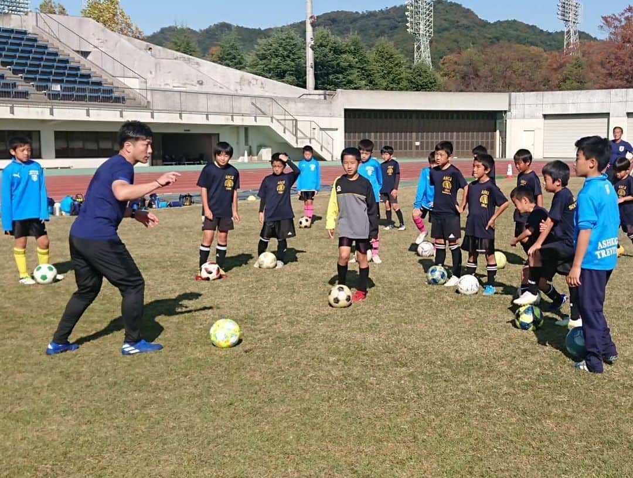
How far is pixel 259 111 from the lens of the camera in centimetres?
3834

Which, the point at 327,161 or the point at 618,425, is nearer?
the point at 618,425

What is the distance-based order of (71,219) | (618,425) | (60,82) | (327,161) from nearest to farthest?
(618,425) → (71,219) → (60,82) → (327,161)

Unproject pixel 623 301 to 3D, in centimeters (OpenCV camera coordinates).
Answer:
(384, 78, 741)

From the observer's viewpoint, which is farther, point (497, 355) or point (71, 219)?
point (71, 219)

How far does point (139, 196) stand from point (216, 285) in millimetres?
3608

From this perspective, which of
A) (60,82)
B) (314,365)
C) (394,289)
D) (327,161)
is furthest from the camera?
(327,161)

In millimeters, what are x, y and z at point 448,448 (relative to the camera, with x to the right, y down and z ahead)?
(865, 1369, 3889)

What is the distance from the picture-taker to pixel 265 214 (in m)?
9.94

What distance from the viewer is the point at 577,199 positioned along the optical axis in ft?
16.7

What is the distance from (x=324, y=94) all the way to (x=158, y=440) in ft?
131

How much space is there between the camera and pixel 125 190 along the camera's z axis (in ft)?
17.4

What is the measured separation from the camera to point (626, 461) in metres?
3.69

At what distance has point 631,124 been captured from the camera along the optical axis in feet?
143

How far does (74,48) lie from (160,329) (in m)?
39.8

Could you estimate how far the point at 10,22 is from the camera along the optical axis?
130 feet

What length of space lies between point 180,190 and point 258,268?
16.1 metres

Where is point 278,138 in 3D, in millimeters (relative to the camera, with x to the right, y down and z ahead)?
(-2493, -6649, 39188)

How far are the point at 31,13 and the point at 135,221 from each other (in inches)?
1232

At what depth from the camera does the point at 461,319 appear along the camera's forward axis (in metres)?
6.82

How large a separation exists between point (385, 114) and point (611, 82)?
92.3ft

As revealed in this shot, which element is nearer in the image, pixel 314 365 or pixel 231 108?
pixel 314 365

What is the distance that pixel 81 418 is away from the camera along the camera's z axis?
439cm
